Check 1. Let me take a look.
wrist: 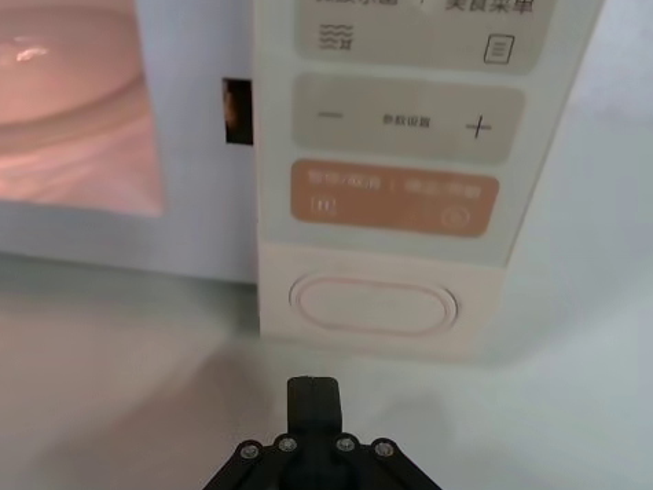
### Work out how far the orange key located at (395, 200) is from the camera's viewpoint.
~6.2 inches

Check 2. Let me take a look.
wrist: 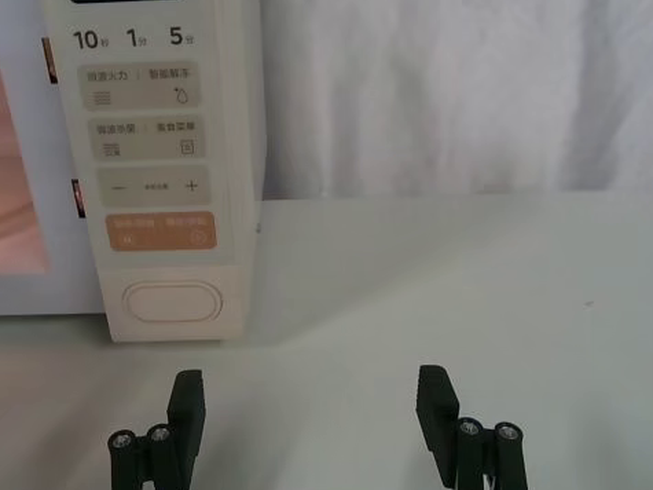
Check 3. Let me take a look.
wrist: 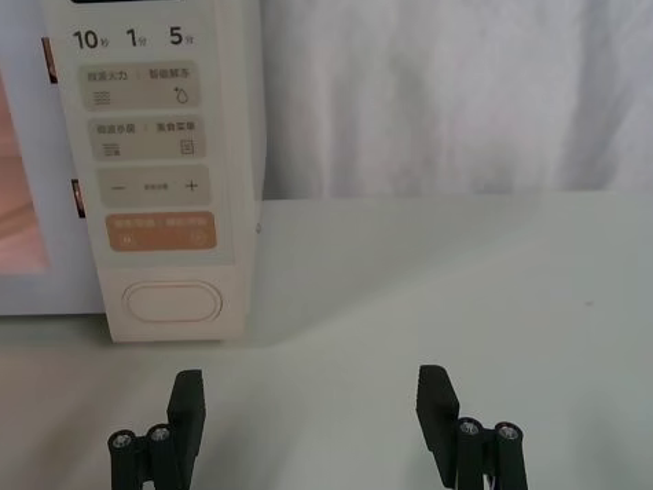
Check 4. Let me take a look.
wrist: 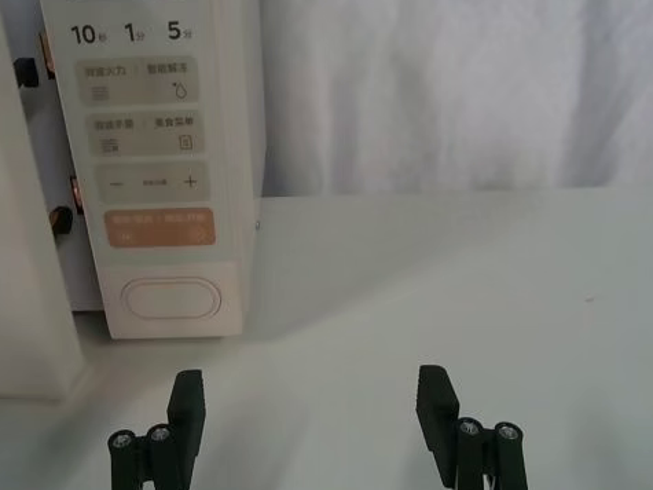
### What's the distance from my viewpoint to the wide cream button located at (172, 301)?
~12.2 inches

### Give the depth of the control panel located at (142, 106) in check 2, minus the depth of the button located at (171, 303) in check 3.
-1.9 inches

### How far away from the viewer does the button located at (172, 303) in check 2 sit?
~12.2 inches

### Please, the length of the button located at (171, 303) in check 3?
~2.2 inches

